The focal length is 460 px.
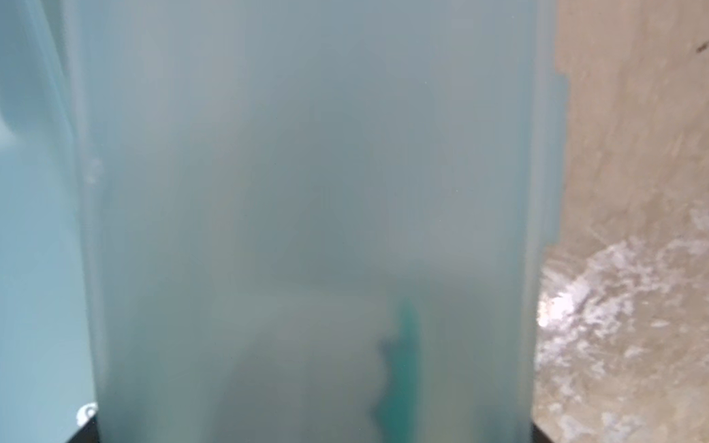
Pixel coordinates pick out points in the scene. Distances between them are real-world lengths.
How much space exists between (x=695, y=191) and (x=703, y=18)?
4.0 centimetres

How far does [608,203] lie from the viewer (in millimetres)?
127

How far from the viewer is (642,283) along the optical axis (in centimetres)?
13.1

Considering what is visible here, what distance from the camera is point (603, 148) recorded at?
124 millimetres

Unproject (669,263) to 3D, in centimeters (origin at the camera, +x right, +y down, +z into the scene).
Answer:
(8.1, 1.0, 12.9)

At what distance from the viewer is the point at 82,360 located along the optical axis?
13.1cm

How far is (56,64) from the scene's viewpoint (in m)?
0.118

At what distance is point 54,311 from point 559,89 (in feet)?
0.496

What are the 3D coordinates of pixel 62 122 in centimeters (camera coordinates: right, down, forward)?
(-8.2, -2.6, 12.0)

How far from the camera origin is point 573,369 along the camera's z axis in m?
0.137

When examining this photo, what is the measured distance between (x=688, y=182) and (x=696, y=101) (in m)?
0.019

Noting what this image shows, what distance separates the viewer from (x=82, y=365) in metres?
0.132

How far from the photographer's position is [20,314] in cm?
13.0

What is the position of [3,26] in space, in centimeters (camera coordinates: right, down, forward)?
(-9.6, -5.0, 11.4)

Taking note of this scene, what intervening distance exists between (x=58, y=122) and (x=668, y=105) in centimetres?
16.1

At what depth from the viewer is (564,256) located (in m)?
0.130
